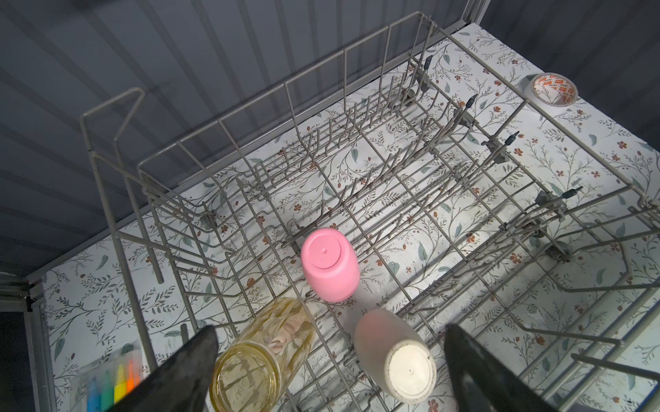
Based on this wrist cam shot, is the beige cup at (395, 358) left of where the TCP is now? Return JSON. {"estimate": false}
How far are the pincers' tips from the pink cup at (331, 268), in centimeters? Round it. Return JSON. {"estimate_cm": 17}
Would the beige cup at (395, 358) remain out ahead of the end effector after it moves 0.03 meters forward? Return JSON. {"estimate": true}
